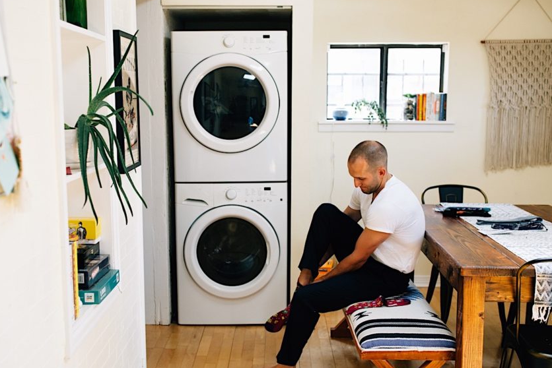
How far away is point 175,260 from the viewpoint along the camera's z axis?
4050 mm

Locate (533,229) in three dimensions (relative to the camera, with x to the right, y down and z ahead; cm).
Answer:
(125, 22, 312)

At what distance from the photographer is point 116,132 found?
8.15ft

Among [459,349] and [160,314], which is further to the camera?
[160,314]

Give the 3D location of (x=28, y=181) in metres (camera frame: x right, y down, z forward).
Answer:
(-0.62, -0.01, 1.59)

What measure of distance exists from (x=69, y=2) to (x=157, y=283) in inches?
83.6

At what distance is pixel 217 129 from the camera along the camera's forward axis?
376cm

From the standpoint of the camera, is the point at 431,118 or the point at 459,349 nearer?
the point at 459,349

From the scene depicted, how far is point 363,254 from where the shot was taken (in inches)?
116

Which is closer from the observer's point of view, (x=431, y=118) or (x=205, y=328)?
(x=205, y=328)

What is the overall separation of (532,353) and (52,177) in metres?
1.83

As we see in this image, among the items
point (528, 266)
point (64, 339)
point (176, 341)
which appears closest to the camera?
point (64, 339)

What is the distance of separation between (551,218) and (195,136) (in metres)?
2.02

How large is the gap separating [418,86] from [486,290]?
262 centimetres

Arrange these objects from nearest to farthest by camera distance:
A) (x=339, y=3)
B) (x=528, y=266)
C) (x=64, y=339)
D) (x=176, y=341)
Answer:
(x=64, y=339)
(x=528, y=266)
(x=176, y=341)
(x=339, y=3)

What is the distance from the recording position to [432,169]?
4738mm

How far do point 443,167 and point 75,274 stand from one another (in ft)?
11.0

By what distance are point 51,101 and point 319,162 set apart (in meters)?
3.09

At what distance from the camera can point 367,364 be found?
3.35 metres

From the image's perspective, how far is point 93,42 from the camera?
2218 mm

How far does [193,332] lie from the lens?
150 inches

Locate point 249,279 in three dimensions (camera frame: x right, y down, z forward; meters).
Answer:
(-0.16, 0.58, 3.87)

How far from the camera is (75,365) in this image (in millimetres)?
1966
